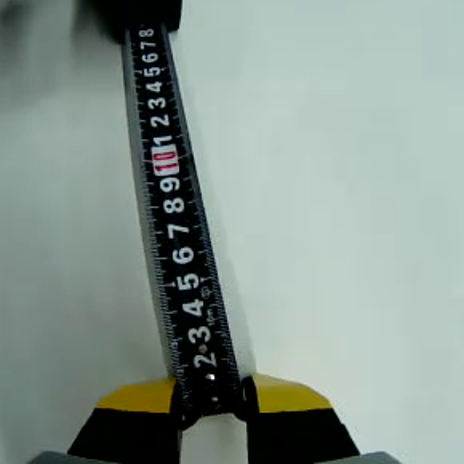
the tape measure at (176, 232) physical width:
1.0 in.
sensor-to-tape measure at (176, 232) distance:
5.0 in.
